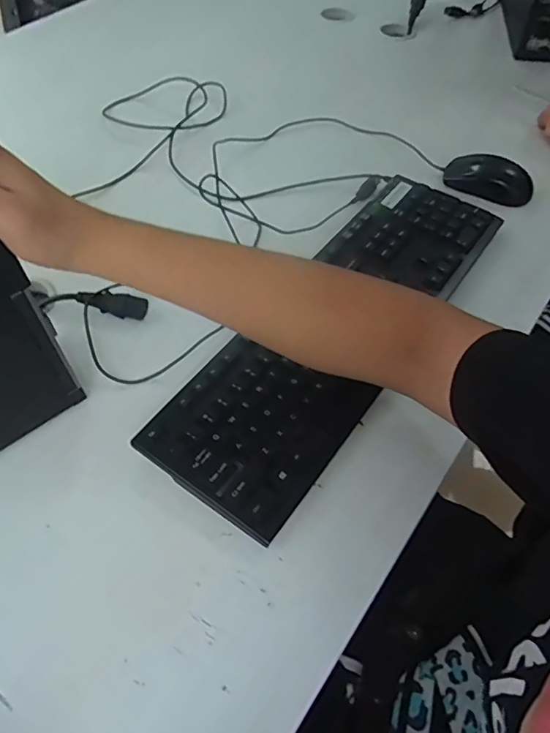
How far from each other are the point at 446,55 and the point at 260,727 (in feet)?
3.264

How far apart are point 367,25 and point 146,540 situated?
0.987 metres

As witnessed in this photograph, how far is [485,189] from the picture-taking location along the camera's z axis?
64.6 centimetres

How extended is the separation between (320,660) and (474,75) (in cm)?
91.6

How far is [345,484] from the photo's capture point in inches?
16.62

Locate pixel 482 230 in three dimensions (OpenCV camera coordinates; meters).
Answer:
(0.228, -0.149, 0.587)

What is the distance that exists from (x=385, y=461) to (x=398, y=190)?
0.342 metres

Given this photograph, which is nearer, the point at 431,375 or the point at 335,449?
the point at 431,375

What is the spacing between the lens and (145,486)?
42.3 cm

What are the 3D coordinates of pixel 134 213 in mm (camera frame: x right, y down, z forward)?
(-181, -198, 690)

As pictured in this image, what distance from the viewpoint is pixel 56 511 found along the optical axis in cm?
41.5

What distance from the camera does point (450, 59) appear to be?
0.907 metres

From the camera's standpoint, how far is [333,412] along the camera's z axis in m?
0.440

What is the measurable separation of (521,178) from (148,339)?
0.481 metres

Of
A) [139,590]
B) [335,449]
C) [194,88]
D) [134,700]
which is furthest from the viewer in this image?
[194,88]

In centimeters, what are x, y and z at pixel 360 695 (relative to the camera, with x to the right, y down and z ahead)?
(7.4, 28.6, 46.3)

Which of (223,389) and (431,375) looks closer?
(431,375)

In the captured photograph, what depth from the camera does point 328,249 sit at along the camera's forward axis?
55.4 cm

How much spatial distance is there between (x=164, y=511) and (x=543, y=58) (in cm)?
95.3

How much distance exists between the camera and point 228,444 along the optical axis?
41.9cm

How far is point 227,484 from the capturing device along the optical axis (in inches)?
15.78

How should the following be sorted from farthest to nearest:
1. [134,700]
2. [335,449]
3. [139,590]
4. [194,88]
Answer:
[194,88] → [335,449] → [139,590] → [134,700]

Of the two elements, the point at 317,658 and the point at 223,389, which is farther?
the point at 223,389
